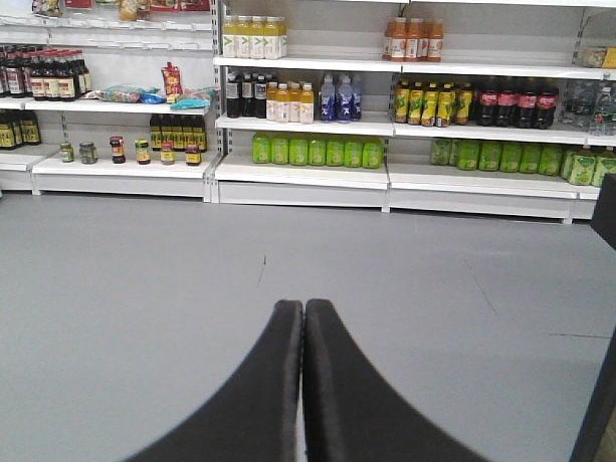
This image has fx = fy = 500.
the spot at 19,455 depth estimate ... 119 cm
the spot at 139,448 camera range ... 122 cm
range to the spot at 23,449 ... 120 cm
